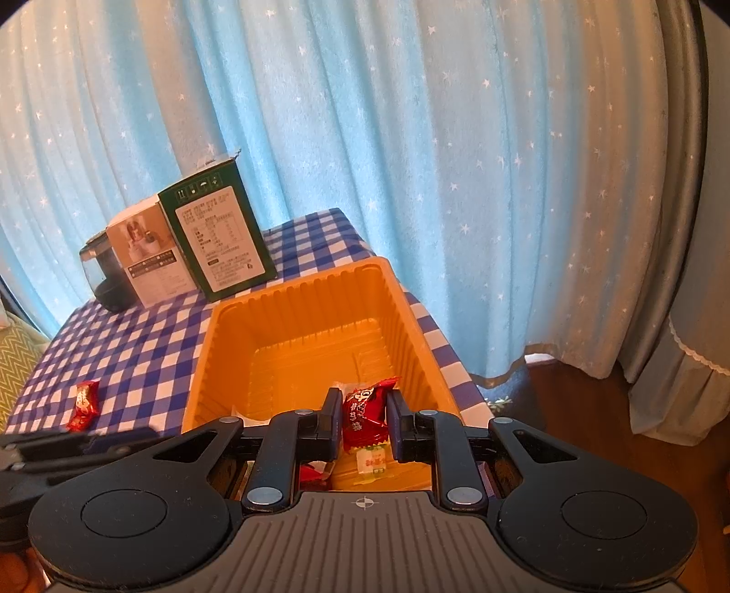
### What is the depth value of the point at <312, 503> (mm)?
~55 millimeters

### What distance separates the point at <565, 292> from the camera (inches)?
~38.4 inches

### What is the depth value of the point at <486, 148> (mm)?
~658 millimeters

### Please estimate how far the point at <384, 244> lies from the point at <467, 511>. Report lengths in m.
~0.847 meters

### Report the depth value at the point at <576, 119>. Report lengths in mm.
~631 millimeters

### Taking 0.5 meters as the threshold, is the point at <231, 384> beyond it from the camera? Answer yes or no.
no

